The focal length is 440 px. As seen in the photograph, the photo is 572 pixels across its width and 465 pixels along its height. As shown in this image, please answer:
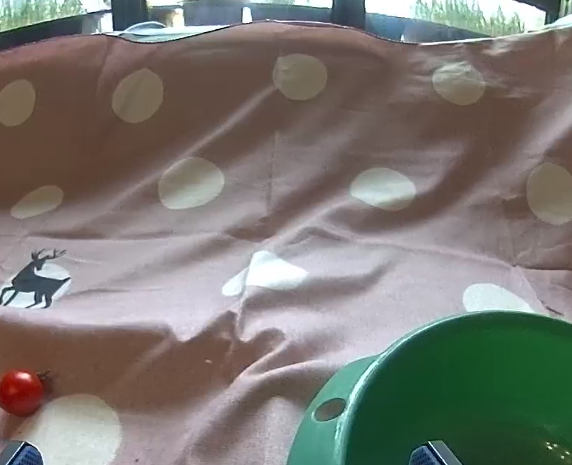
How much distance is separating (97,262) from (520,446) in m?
0.348

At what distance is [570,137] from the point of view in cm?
42.7

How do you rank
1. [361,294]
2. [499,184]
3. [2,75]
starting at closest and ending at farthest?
[361,294] < [499,184] < [2,75]

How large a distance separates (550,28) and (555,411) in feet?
1.809

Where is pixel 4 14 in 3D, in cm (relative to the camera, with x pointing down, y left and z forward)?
(-71.8, 80.4, 102.2)

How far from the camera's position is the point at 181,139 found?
1.610 ft

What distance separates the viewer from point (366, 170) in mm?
468

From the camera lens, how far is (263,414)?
0.635 ft

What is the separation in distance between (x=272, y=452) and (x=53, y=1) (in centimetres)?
134.0

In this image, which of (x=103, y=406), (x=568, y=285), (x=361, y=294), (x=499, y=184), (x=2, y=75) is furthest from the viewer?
(x=2, y=75)

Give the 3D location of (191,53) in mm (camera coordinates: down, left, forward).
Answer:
(-232, 112, 517)

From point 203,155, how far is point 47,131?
0.757ft

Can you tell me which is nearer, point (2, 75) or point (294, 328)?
point (294, 328)

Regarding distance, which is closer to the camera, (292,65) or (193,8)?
(292,65)

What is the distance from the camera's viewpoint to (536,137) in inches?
17.69

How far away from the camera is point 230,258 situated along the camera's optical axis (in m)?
0.365

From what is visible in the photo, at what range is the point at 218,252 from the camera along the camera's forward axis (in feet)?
1.220

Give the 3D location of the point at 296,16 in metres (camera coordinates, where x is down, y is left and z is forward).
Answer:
(-0.615, -0.045, 1.138)

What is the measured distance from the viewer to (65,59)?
1.671ft

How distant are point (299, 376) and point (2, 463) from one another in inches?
6.10

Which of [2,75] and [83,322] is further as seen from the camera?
[2,75]

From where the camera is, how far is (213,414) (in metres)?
0.190

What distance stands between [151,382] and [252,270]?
116mm
